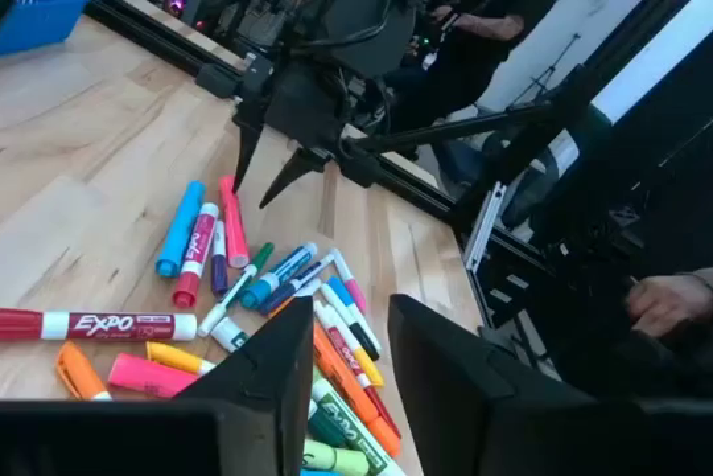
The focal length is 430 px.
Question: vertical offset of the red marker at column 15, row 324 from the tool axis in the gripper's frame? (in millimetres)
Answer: 70 mm down

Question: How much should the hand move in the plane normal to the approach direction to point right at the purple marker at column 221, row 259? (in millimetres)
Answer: 91 mm to the left, then 82 mm down

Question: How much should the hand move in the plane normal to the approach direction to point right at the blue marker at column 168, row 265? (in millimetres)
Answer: 123 mm to the left, then 72 mm down

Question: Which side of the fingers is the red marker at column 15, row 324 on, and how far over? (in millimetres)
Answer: 180 mm to the left

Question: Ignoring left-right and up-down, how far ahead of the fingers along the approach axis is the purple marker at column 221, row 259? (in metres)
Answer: approximately 0.238 m

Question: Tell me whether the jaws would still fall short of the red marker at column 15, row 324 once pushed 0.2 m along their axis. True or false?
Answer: false

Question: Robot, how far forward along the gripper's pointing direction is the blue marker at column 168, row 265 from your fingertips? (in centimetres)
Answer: approximately 20.1 cm

